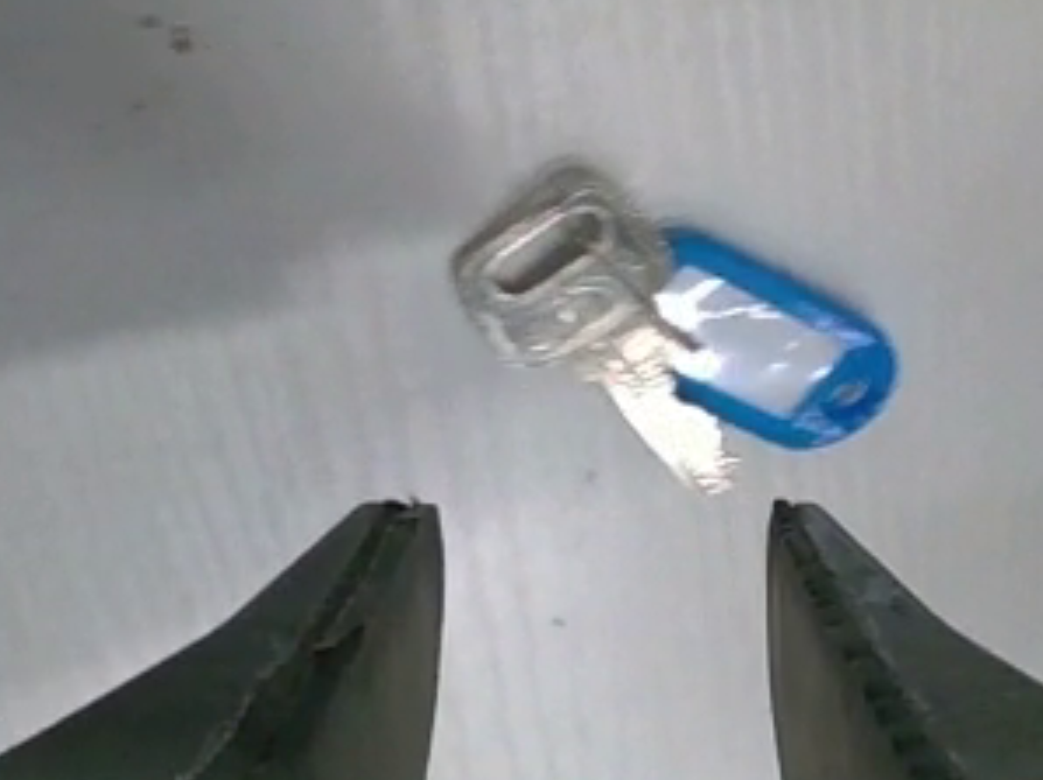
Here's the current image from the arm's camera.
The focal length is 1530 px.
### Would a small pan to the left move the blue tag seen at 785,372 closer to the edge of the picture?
Yes

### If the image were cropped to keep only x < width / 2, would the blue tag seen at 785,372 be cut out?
Yes

